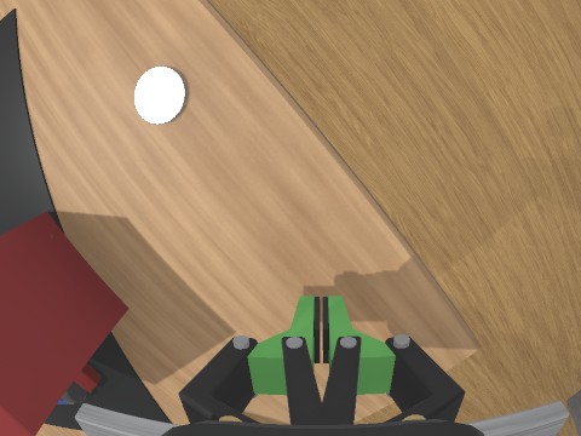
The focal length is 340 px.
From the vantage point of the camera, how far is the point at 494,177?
0.918m

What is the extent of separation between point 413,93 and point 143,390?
0.940m

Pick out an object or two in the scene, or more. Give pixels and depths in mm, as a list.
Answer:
- coin (160, 95): 115 mm
- box (19, 326): 92 mm

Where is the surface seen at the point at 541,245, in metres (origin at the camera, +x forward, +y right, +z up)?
(0.975, 0.907, -0.101)

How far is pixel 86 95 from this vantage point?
0.388 feet

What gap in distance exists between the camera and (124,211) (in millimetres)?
133

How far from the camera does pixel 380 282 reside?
135mm

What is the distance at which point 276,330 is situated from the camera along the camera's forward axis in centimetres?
14.6

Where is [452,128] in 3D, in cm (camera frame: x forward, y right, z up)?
(88.6, 47.2, 26.6)

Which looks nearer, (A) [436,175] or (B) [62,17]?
(B) [62,17]

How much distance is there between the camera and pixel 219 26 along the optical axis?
0.108m

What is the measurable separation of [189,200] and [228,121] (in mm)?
35

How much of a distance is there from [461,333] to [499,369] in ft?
4.769

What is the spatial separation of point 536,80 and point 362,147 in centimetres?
63.3

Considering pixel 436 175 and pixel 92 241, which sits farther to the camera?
pixel 436 175

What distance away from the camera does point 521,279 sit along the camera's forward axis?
1.023 m

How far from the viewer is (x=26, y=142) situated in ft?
0.411
